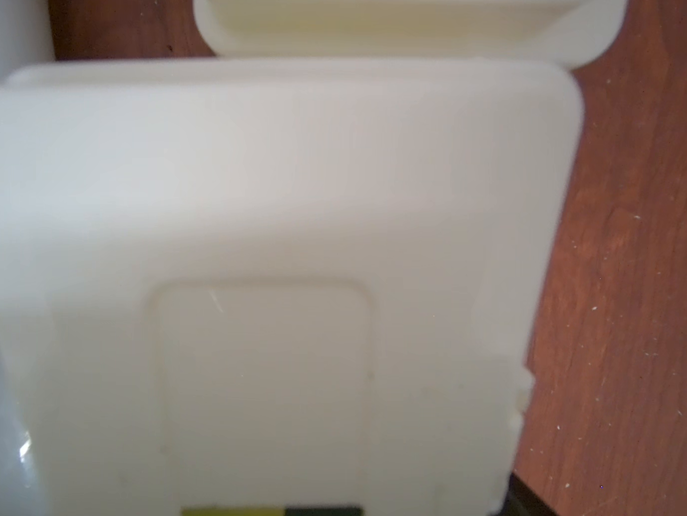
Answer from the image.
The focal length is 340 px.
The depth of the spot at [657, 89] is 15.9 cm.
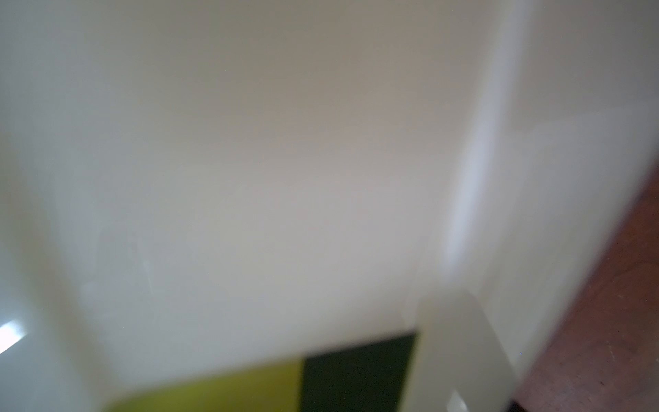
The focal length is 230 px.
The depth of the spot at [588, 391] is 14.4 cm.
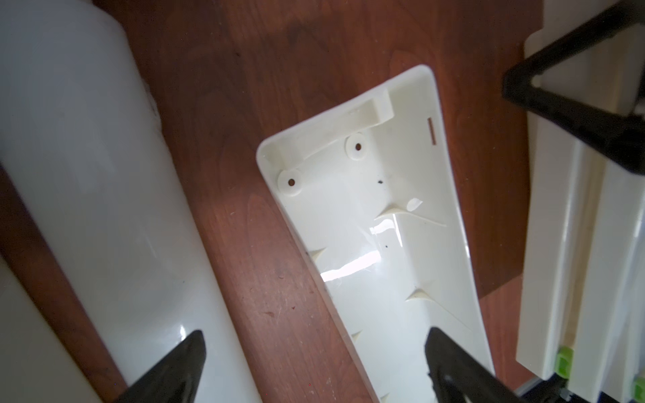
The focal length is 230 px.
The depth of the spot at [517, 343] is 27.6 cm.
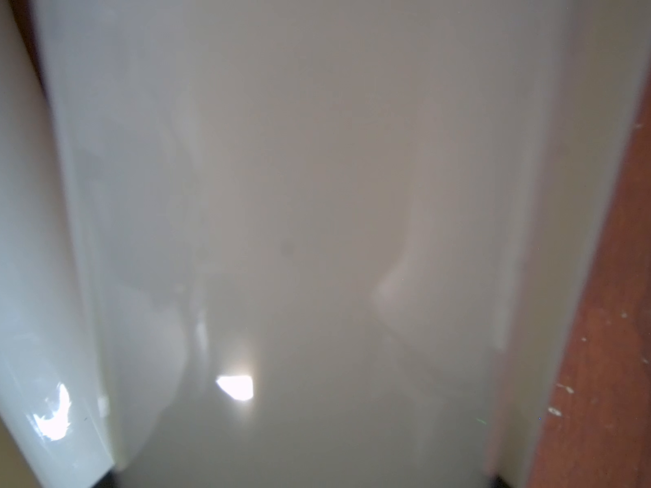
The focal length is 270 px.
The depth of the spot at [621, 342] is 12.5 cm.
